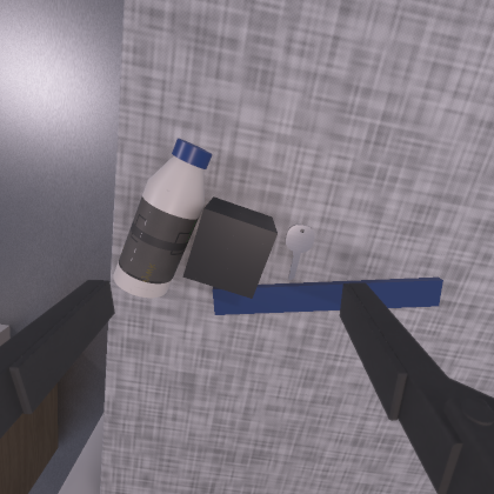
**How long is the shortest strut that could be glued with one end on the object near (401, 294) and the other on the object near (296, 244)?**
5 mm.

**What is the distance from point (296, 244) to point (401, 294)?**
120 mm.

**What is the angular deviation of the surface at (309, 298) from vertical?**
90°.

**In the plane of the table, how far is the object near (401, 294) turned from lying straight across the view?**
3°.

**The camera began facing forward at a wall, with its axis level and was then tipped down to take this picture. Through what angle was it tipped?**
72°.

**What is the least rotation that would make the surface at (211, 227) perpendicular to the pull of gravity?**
0°.

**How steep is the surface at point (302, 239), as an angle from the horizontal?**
0°.

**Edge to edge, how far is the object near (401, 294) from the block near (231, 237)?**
15 mm.

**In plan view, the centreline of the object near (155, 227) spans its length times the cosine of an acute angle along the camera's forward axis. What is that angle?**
23°.

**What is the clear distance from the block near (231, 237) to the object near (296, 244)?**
19 mm.

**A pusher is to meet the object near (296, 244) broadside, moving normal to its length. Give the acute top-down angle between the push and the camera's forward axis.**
79°.

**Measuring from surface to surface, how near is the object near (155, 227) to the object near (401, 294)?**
41 mm.

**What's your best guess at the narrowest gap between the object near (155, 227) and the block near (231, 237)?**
4 mm.

